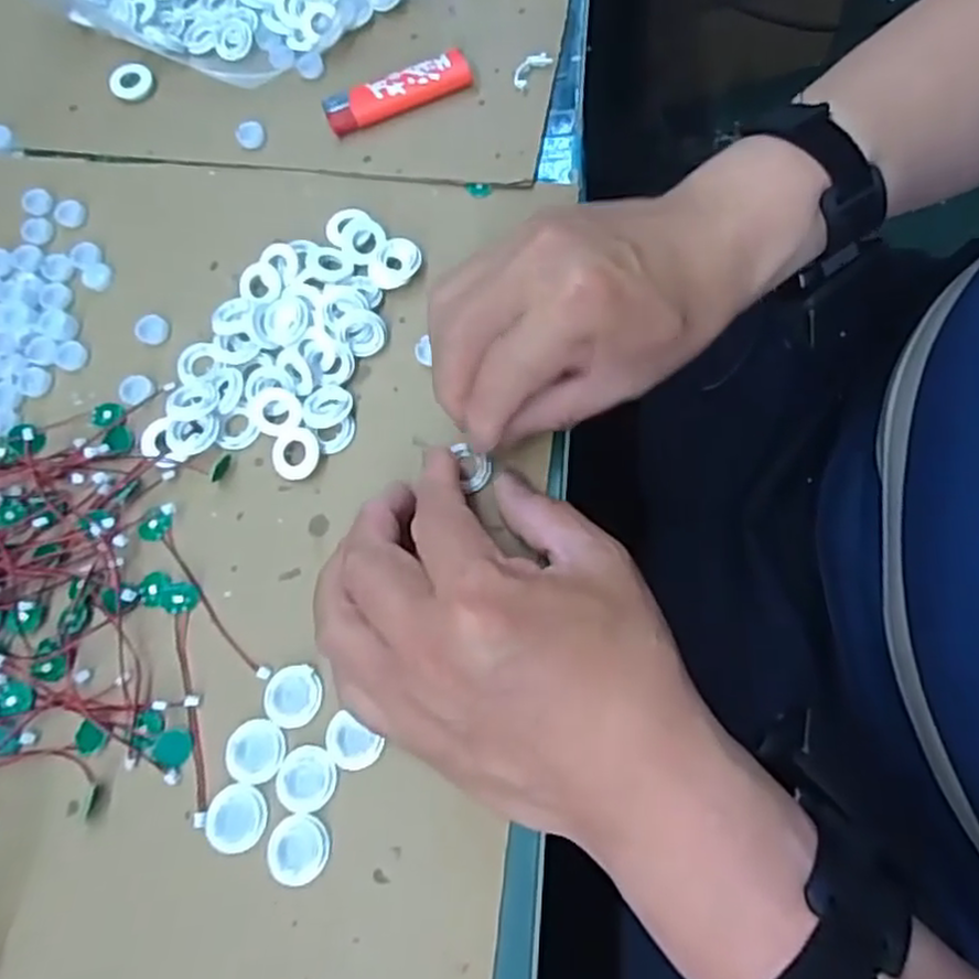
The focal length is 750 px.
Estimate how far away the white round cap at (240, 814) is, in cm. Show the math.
Opposite edges: (235, 783), (235, 855)
Physical span ≈ 2.8 cm
Apparent span = 855 − 783 = 72 px
Depth = focal length × physical span ÷ apparent span = 750 × 2.8 ÷ 72 = 29.2 cm
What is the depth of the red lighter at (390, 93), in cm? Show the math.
Opposite edges: (327, 122), (470, 64)
Physical span ≈ 8.4 cm
Apparent span = √((470 − 327)² + (122 − 64)²) = 154 px
Depth = focal length × physical span ÷ apparent span = 750 × 8.4 ÷ 154 = 40.9 cm
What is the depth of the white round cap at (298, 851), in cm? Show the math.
Opposite edges: (299, 814), (299, 888)
Physical span ≈ 2.8 cm
Apparent span = 888 − 814 = 74 px
Depth = focal length × physical span ÷ apparent span = 750 × 2.8 ÷ 74 = 28.4 cm
